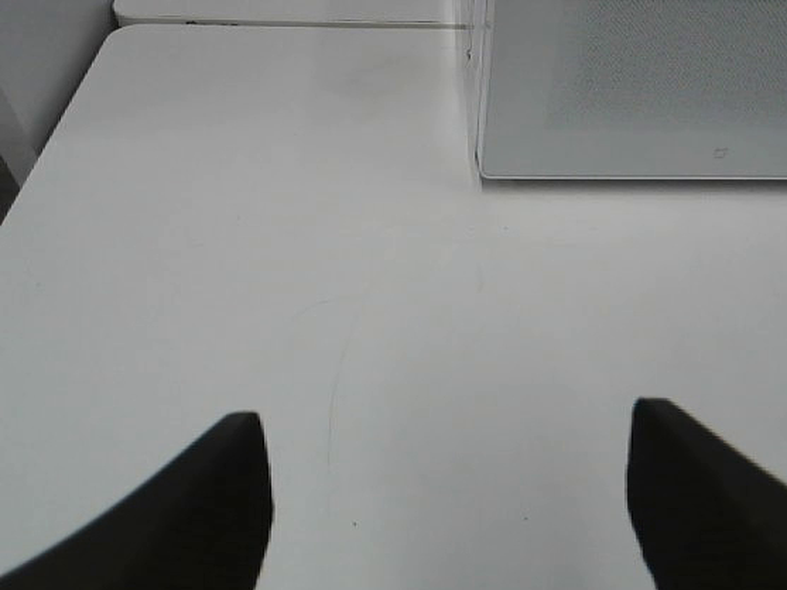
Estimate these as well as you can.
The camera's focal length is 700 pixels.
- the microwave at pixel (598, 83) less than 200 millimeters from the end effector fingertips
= no
